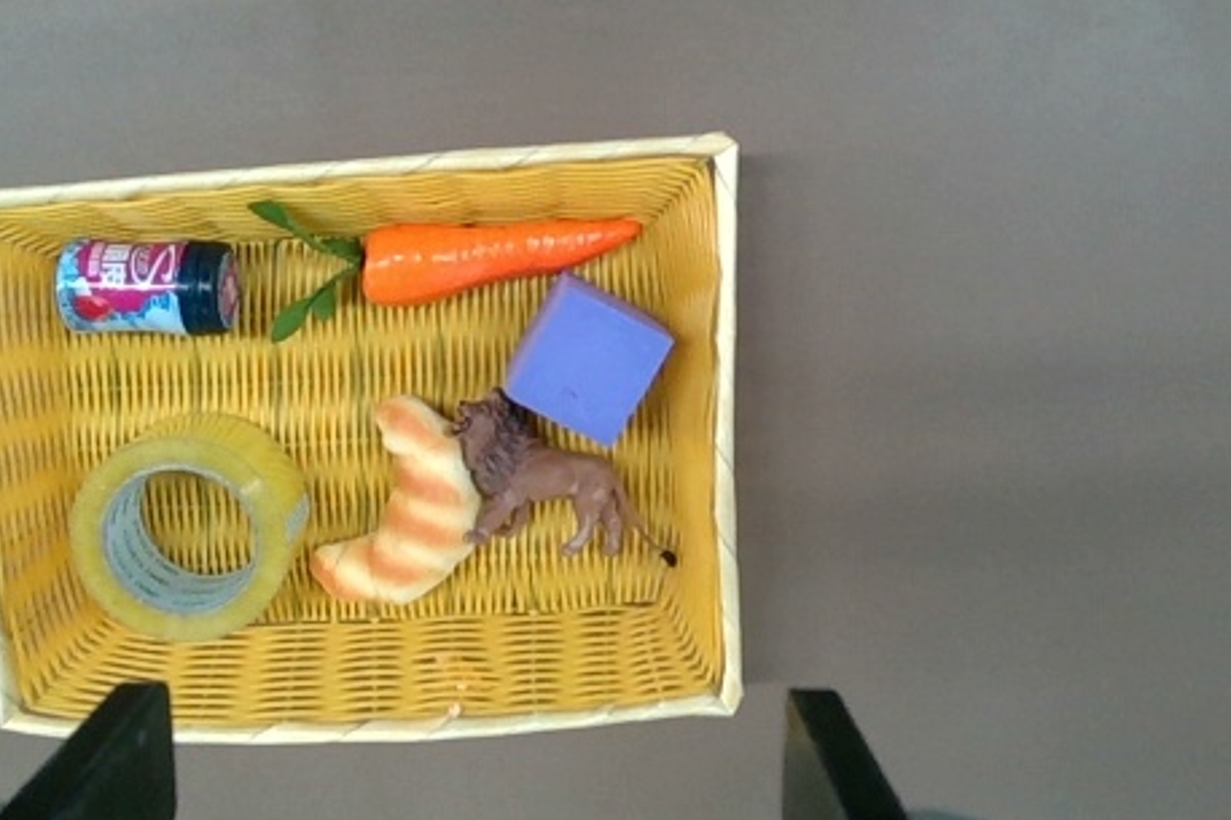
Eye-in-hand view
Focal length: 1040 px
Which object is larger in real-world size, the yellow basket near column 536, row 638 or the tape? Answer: The yellow basket.
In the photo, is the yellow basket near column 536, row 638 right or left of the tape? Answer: Right.
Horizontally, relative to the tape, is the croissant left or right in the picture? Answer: Right.
